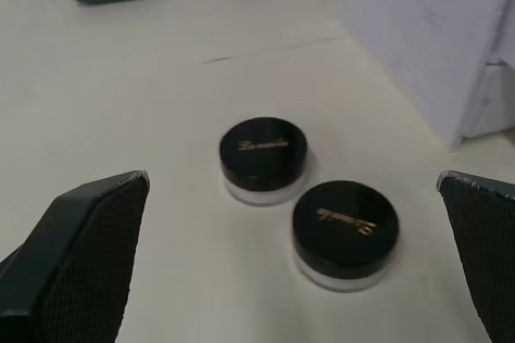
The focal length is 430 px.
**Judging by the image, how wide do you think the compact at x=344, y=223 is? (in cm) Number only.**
5.0

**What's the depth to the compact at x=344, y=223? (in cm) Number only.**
21.3

